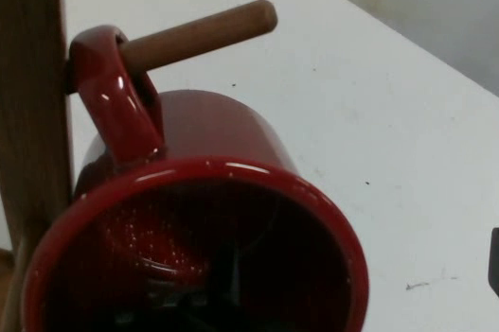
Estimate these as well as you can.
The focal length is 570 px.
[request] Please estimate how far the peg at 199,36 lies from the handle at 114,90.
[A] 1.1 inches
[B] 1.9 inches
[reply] [A]
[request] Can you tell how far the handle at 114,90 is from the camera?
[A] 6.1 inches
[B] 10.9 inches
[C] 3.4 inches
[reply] [A]
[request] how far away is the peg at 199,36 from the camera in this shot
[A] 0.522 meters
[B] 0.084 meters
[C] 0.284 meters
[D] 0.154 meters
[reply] [D]
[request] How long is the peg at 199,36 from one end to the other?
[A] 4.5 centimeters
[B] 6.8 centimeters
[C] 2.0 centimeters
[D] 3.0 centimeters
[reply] [A]
